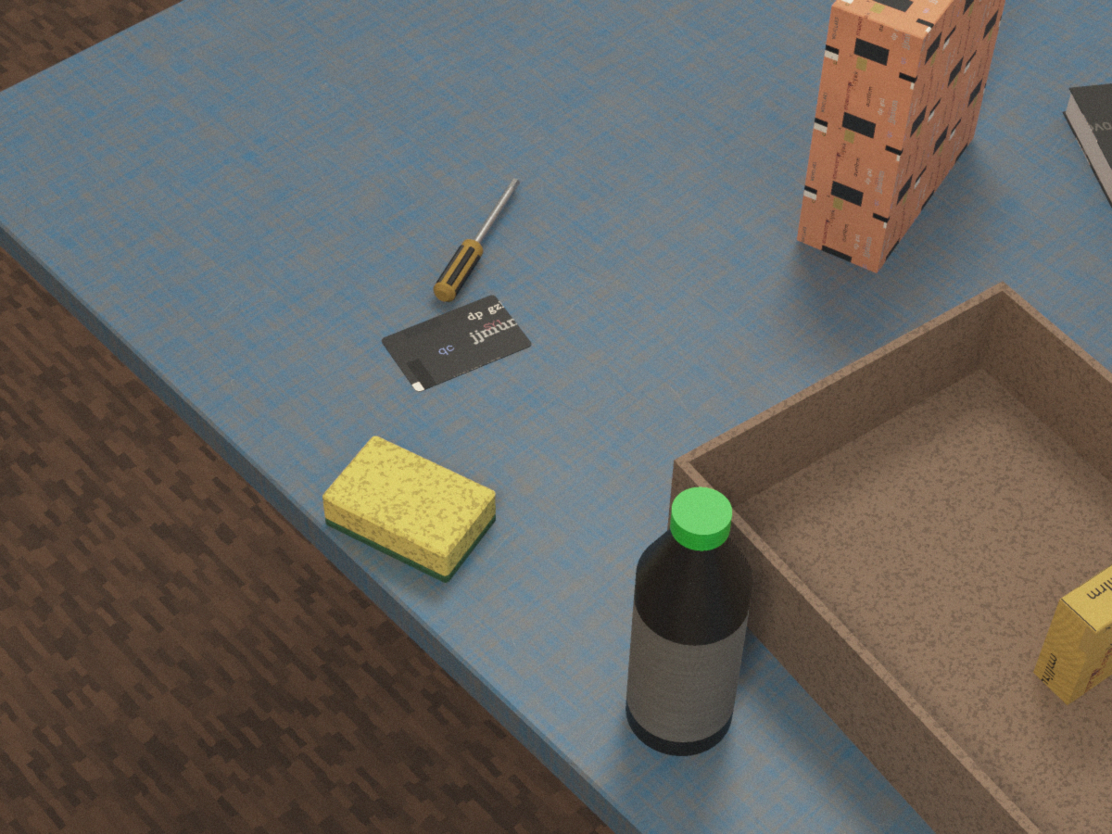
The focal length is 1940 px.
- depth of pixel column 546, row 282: 1.3 metres.
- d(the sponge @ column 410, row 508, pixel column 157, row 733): 1.0 metres.
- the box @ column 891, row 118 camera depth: 1.2 metres.
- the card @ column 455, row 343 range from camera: 1.3 metres.
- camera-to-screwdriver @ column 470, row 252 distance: 1.3 metres.
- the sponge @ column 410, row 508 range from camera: 1.2 metres.
